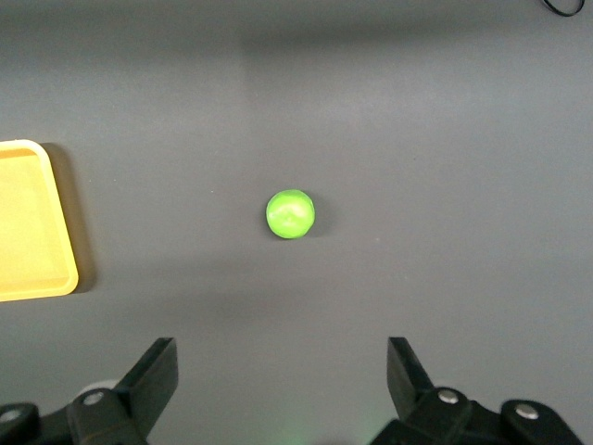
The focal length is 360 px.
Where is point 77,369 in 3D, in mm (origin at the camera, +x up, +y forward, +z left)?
(-280, 683, 426)

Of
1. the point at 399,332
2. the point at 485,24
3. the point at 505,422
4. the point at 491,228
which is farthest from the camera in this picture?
the point at 399,332

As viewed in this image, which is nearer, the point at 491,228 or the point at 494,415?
the point at 494,415

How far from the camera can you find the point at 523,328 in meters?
0.649

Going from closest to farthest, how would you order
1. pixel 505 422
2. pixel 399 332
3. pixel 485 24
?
pixel 505 422 < pixel 485 24 < pixel 399 332

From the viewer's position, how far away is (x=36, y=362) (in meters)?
0.682

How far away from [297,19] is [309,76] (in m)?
0.086

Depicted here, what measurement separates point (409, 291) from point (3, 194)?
2.385ft

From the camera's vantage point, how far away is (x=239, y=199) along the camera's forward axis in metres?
0.609

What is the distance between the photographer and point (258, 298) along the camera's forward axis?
0.646 metres

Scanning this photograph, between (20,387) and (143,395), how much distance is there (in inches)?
31.44

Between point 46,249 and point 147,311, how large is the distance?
0.207 meters

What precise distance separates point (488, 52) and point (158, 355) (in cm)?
63.2

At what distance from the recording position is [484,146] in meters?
0.583

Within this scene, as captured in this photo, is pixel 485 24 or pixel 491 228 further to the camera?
pixel 491 228

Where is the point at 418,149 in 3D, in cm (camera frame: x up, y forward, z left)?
(12.2, 58.6, -19.5)

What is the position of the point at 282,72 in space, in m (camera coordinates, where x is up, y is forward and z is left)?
(0.239, 0.565, 0.027)

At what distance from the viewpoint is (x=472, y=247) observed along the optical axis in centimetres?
61.9

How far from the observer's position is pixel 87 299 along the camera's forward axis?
2.141ft

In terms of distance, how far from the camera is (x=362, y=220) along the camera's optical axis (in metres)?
0.613

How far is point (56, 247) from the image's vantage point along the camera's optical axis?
63.0cm

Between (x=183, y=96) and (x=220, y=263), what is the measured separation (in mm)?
285

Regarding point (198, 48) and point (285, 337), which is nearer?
point (198, 48)
